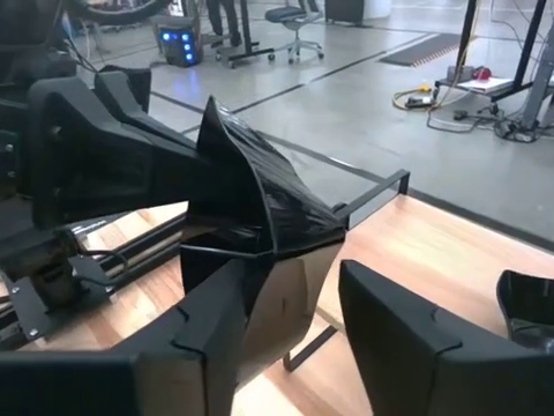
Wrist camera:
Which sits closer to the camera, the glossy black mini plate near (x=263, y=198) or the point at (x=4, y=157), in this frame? The glossy black mini plate near (x=263, y=198)
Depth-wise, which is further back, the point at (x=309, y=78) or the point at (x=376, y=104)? The point at (x=309, y=78)
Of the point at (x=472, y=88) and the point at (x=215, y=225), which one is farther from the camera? The point at (x=472, y=88)
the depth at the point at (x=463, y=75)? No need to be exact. 3.7 m
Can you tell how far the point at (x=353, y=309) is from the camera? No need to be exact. 0.1 m
